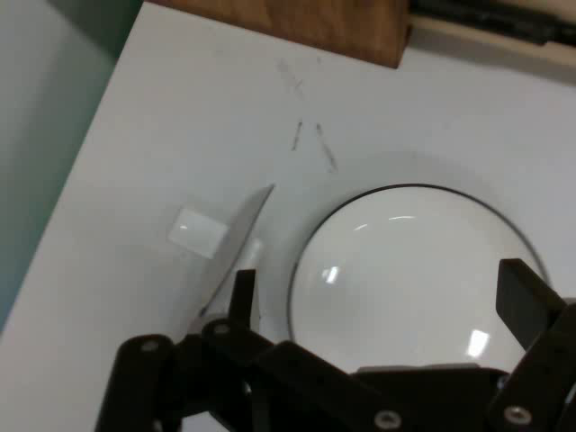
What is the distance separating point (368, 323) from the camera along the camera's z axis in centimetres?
41.4

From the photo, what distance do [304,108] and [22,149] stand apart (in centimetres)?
31.1

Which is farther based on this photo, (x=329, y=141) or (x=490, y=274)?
(x=329, y=141)

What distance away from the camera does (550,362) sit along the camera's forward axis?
0.108 meters

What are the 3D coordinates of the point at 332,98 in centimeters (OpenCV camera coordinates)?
(3.7, -9.8, 45.5)

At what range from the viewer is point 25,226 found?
605 millimetres

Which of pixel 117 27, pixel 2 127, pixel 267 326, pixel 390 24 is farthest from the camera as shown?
pixel 117 27

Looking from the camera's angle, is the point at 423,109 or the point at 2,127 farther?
the point at 2,127

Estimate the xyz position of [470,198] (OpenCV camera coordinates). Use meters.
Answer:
(0.133, -0.012, 0.399)

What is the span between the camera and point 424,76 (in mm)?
447

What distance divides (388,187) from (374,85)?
94 millimetres

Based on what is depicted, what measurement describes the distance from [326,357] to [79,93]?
1.403 feet

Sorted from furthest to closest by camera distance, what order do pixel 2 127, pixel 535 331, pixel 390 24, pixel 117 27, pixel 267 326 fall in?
pixel 117 27, pixel 2 127, pixel 267 326, pixel 390 24, pixel 535 331

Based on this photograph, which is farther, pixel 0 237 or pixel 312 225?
pixel 0 237

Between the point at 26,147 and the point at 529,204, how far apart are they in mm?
488

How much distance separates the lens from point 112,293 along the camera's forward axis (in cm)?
45.7

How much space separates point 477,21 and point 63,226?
36.8 centimetres

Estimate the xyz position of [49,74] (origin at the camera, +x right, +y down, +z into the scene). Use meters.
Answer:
(-0.253, -0.150, 0.583)

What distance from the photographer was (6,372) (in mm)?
459

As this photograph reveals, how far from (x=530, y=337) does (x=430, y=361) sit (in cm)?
26.6

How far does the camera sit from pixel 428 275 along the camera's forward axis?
412 mm

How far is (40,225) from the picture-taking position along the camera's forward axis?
0.626 meters

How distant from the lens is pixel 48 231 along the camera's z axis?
476 mm
